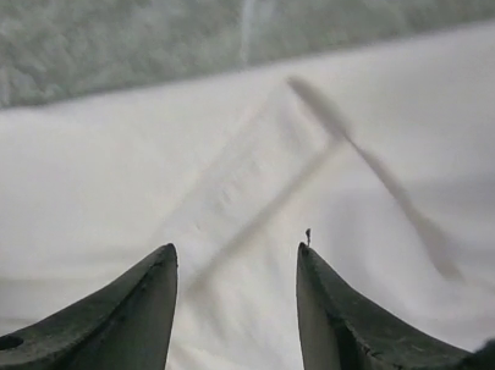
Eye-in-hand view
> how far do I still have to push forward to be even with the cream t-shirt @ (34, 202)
10.5 centimeters more.
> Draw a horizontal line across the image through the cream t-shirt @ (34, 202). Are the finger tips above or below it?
The finger tips appear below the cream t-shirt @ (34, 202) in the image.
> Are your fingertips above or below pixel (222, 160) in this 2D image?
The fingertips appear below pixel (222, 160) in the 2D image.
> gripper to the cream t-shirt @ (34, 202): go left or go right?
Left.
